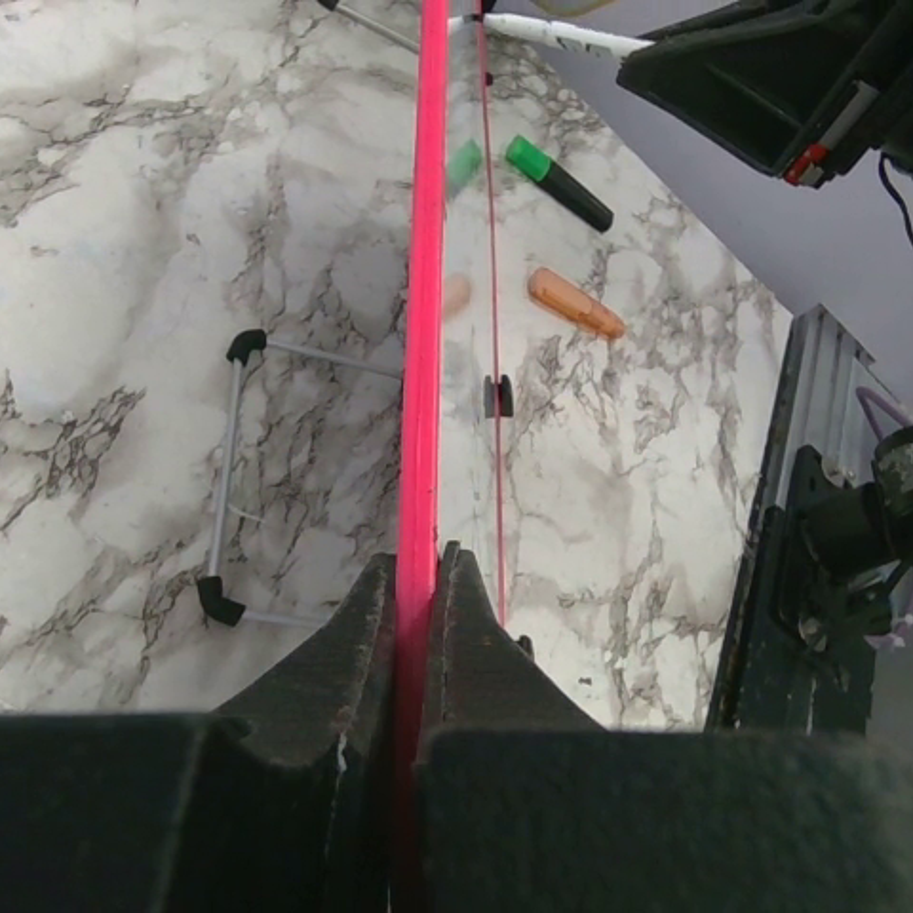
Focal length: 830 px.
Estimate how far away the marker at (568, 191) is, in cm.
68.0
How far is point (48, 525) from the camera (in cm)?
34.0
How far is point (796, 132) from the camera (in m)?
0.348
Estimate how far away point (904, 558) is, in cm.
57.7
